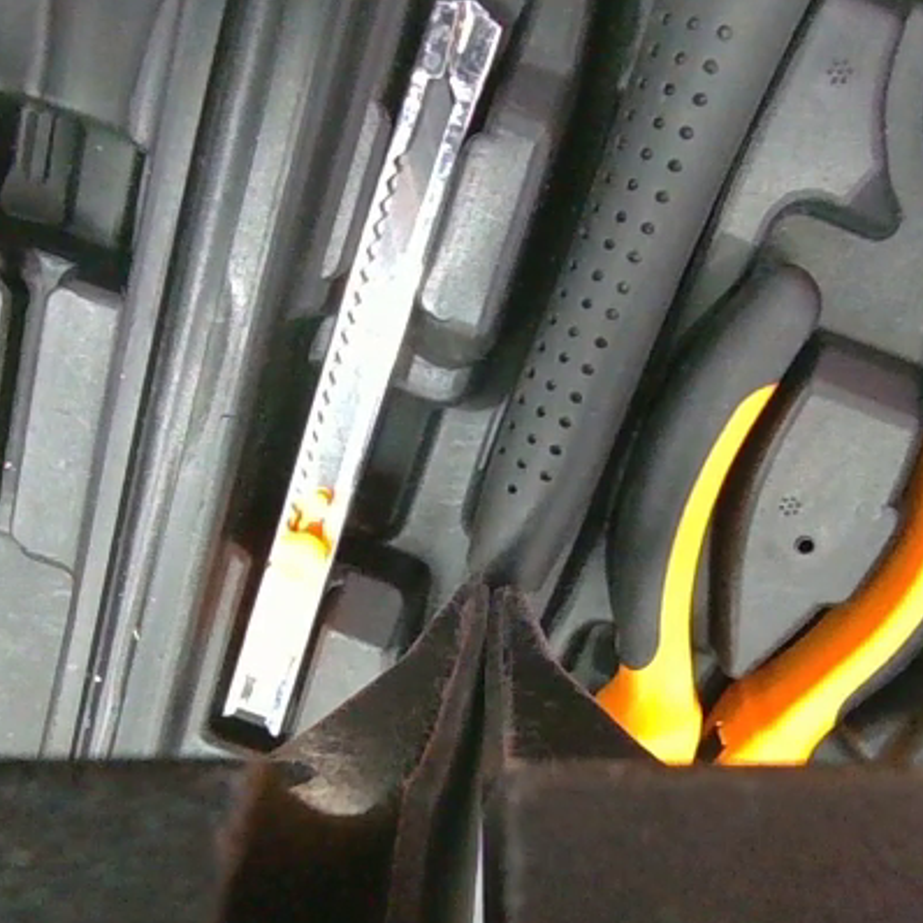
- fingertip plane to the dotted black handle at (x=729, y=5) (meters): 0.047
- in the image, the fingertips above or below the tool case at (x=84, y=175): below
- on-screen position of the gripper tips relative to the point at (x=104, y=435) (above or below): below
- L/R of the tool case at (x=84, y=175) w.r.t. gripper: left
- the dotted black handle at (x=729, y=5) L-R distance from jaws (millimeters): right 33
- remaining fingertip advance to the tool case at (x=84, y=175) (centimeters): 6.0
